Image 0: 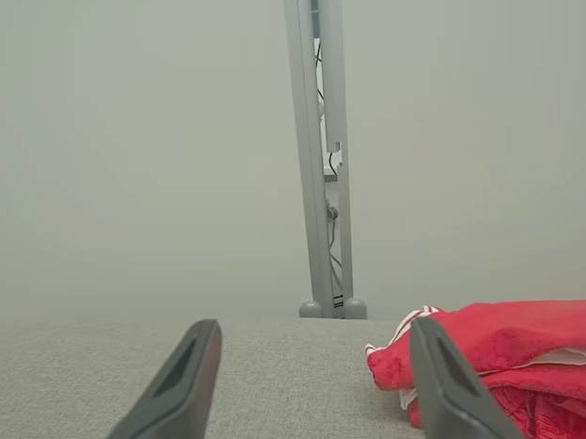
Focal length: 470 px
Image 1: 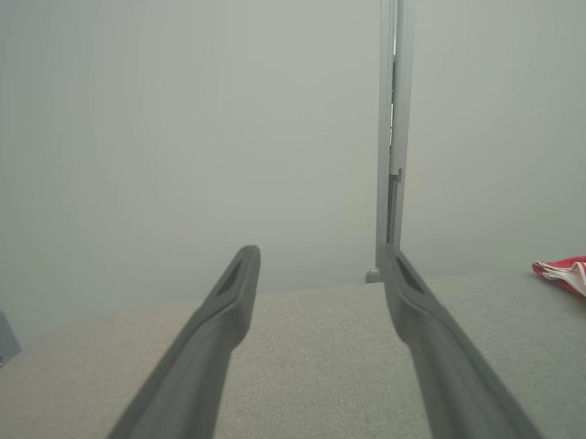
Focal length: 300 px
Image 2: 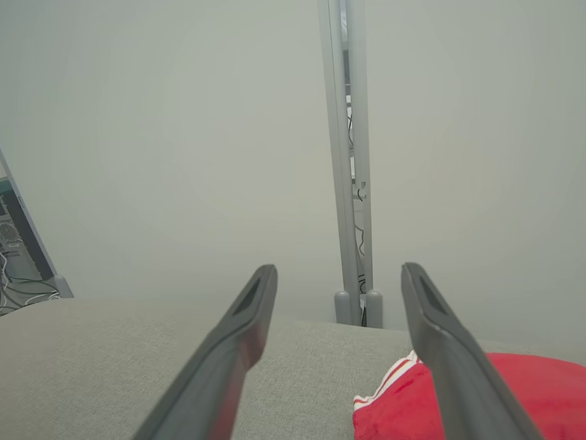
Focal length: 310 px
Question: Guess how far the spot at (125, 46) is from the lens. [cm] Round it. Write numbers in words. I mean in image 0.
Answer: seventy centimetres

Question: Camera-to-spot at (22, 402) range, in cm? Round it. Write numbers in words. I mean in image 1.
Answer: thirty-one centimetres

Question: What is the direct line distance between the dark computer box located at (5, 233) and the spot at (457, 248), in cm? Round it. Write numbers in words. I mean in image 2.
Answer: one hundred sixty-eight centimetres

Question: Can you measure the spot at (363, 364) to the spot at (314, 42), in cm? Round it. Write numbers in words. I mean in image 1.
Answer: fifty-eight centimetres

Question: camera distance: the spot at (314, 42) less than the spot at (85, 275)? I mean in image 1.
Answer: yep

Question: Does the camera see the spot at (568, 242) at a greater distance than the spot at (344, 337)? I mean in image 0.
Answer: yep

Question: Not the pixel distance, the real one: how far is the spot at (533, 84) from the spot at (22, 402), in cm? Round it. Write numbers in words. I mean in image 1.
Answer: one hundred one centimetres

